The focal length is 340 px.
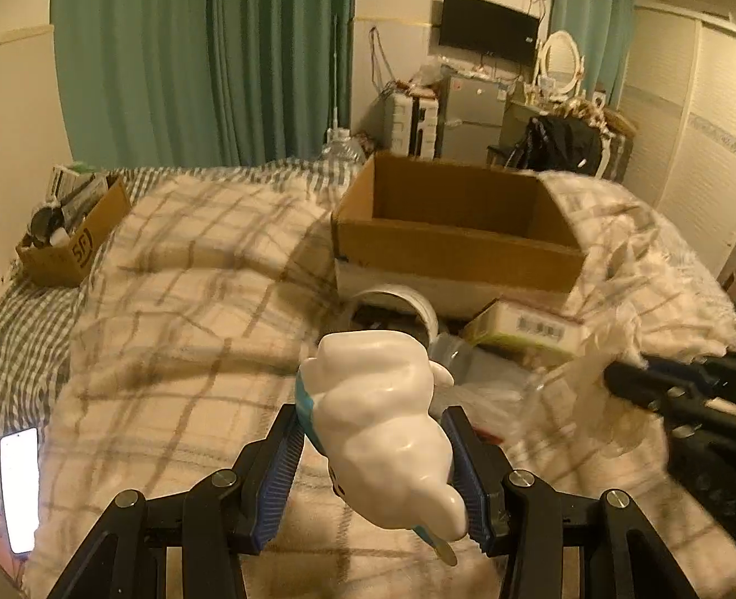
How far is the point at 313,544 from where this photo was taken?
0.127 m

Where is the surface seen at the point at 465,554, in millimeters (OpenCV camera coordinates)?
(49, 125, 130)

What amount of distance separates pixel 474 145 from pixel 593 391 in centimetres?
215.2

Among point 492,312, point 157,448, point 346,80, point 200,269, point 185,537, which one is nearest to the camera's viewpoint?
point 185,537

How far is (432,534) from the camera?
71 millimetres

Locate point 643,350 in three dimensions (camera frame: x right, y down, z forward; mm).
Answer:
(230, 37, 215)

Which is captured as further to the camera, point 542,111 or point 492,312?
point 542,111

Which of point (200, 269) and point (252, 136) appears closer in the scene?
point (200, 269)

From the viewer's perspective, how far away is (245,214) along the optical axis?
387 mm

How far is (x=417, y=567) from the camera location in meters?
0.122

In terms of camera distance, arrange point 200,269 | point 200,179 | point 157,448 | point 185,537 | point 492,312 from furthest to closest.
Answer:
point 200,179, point 200,269, point 492,312, point 157,448, point 185,537

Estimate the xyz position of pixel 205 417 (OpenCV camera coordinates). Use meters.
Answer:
(-0.095, 0.067, 0.175)

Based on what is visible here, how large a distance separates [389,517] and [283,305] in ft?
0.787

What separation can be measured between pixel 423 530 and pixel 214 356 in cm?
18.4

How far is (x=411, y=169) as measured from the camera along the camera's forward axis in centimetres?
40.9

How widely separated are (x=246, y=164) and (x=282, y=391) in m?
2.439

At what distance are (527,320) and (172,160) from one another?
1717 mm

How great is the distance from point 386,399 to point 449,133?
7.053 feet

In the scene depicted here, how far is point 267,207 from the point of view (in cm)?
42.0

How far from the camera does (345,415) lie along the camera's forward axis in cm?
8.6

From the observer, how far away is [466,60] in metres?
1.880

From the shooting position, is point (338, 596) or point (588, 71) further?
point (588, 71)

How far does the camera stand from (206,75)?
1697 mm
